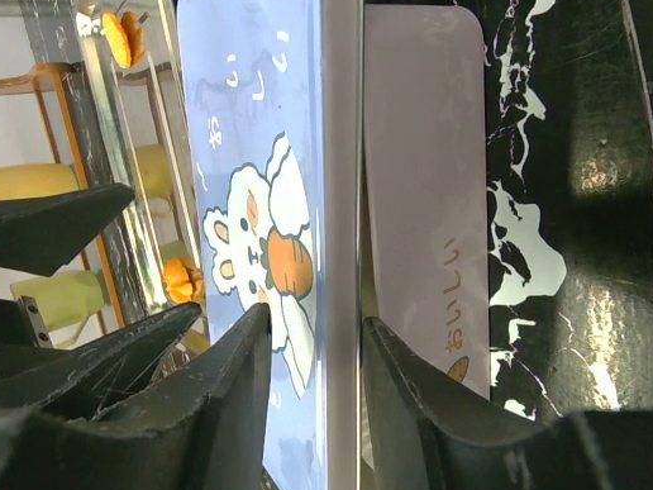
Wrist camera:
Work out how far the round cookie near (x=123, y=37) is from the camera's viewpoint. 0.397 meters
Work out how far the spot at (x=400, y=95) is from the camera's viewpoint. 0.141 meters
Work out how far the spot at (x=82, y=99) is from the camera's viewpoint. 0.592 meters
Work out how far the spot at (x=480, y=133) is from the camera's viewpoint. 0.160 meters
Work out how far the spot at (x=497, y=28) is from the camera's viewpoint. 0.150 meters
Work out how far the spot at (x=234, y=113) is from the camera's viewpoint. 0.173 meters
